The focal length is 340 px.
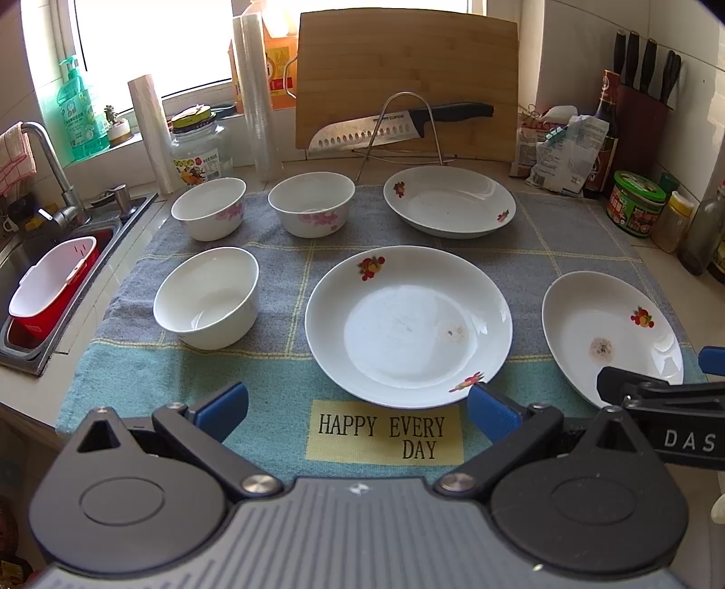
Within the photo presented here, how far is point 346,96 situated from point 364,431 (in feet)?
1.57

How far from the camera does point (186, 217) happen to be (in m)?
0.43

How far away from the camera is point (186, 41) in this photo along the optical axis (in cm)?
53.0

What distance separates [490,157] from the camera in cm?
47.7

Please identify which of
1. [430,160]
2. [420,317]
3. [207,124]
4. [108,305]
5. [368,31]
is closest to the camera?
[420,317]

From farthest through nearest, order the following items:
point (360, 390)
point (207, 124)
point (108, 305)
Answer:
point (207, 124) → point (108, 305) → point (360, 390)

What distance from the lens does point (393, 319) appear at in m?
0.32

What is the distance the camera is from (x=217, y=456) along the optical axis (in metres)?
0.07

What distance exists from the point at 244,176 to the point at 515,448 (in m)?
0.63

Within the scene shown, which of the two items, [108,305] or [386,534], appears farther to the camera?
[108,305]

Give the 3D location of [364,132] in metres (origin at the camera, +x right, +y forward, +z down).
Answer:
(0.008, 0.482, -0.269)

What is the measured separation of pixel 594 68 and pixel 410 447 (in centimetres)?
71.9

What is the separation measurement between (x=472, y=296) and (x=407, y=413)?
0.14 meters

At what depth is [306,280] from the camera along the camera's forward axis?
373mm

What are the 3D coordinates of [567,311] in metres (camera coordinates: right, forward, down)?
(0.219, 0.307, 0.008)

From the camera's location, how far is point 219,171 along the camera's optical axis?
20.88 inches

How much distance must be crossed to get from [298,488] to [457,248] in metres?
0.38

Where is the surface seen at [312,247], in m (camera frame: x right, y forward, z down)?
(-0.058, 0.414, -0.070)

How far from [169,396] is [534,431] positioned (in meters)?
0.30

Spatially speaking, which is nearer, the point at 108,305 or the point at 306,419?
the point at 306,419

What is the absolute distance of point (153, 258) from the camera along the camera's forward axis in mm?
419

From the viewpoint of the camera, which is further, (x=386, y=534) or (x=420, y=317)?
(x=420, y=317)

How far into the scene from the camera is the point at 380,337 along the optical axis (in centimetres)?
30.9
